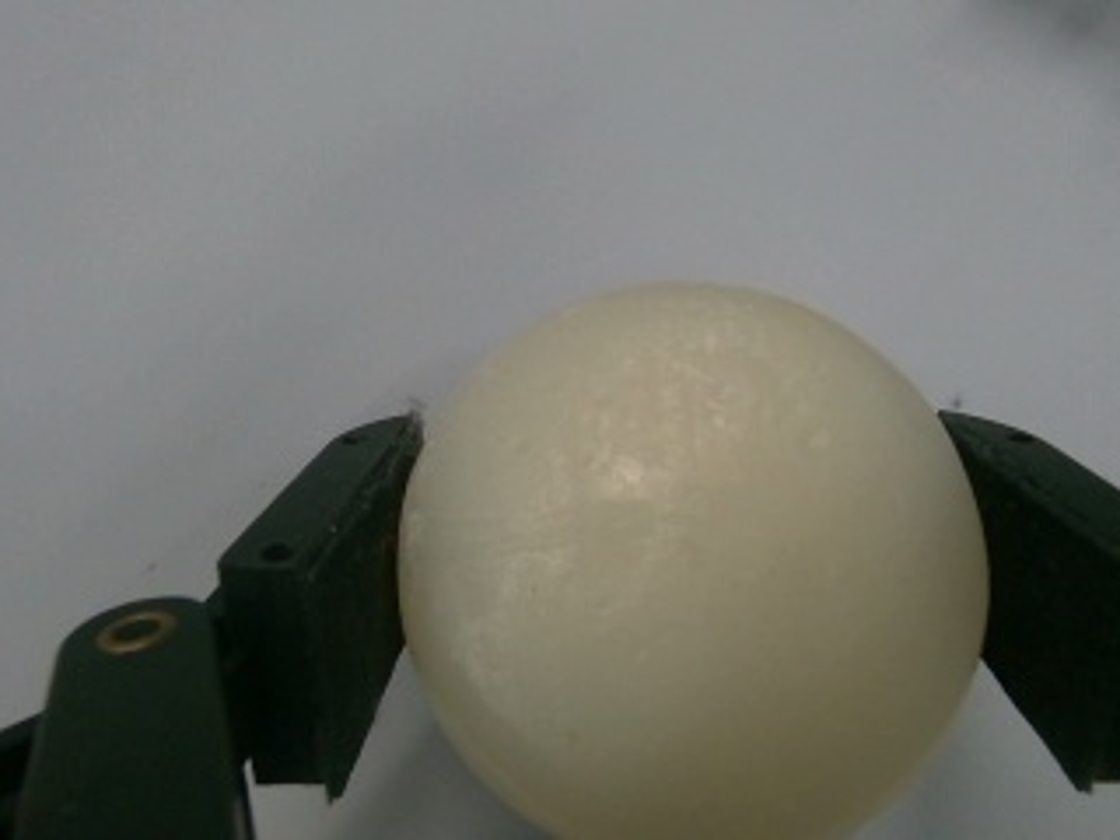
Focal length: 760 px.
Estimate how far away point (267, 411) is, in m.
0.130
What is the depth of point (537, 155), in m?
0.153
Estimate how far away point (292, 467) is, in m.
0.126
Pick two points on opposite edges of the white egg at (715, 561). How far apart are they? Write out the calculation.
Physical size ≈ 6.2 cm
Opposite edges: (400, 561), (985, 561)
Apparent size = 985 - 400 = 585 px
